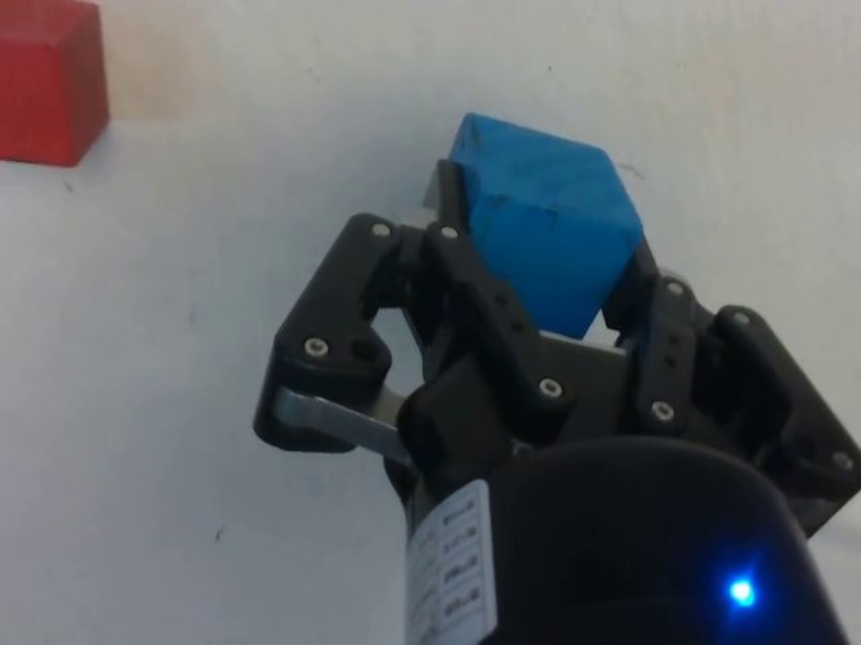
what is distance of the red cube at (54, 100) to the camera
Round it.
30cm
